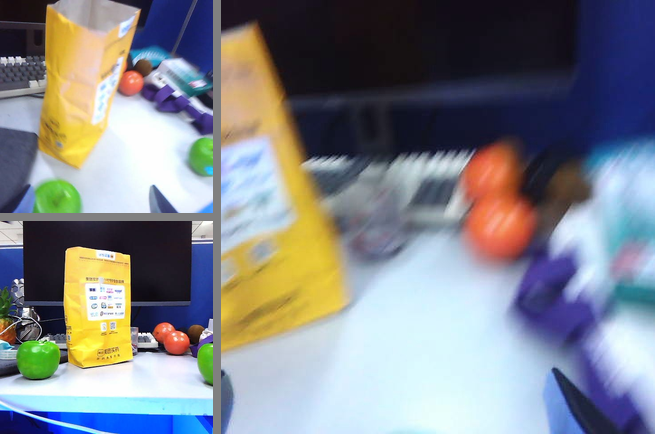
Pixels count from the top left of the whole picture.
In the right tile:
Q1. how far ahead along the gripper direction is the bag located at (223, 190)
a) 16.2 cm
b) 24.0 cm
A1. b) 24.0 cm

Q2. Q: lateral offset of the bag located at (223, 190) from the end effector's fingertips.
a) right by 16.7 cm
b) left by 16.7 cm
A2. b) left by 16.7 cm

